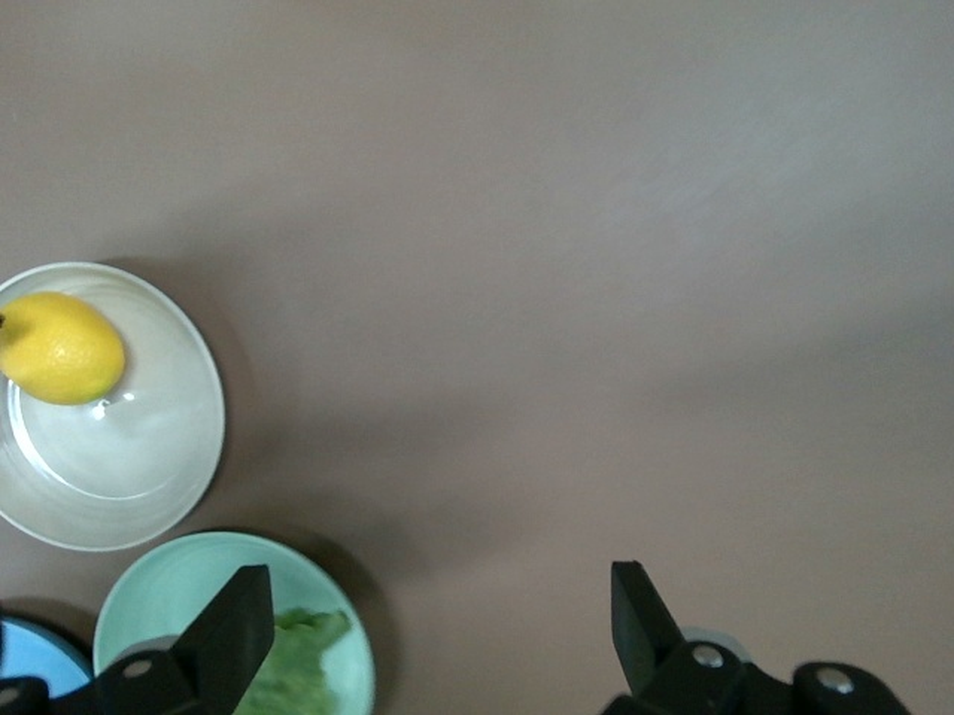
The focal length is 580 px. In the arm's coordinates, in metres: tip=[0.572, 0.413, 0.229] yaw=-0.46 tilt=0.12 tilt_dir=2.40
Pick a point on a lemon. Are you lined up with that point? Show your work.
Lemon: pixel (61, 350)
Spot straight below the gripper: (498, 421)
Gap right in the image ≈ -0.256 m
Gap up in the image ≈ 0.053 m
Image right, in the arm's axes = (cos(yaw), sin(yaw)) = (cos(-0.46), sin(-0.46)) = (0.896, -0.444)
Image up, in the arm's axes = (-sin(yaw), cos(yaw)) = (0.444, 0.896)
Move = gap right × image right + gap up × image up = -0.256 × (0.896, -0.444) + 0.053 × (0.444, 0.896) = (-0.206, 0.161) m
New position = tip + move = (0.572, 0.413) + (-0.206, 0.161) = (0.366, 0.574) m
Distance to move = √((-0.206)² + 0.161²) = 0.261 m
Lined up (within 0.02 m)? 0.261 ≥ 0.02, so no
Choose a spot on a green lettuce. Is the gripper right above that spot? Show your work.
Green lettuce: pixel (289, 684)
Spot straight below the gripper: (498, 421)
Gap right in the image ≈ -0.143 m
Gap up in the image ≈ -0.179 m
Image right, in the arm's axes = (cos(yaw), sin(yaw)) = (cos(-0.46), sin(-0.46)) = (0.896, -0.444)
Image up, in the arm's axes = (-sin(yaw), cos(yaw)) = (0.444, 0.896)
Move = gap right × image right + gap up × image up = -0.143 × (0.896, -0.444) + (-0.179) × (0.444, 0.896) = (-0.208, -0.097) m
New position = tip + move = (0.572, 0.413) + (-0.208, -0.097) = (0.364, 0.316) m
Distance to move = √((-0.208)² + (-0.097)²) = 0.230 m
Lined up (within 0.02 m)? 0.230 ≥ 0.02, so no
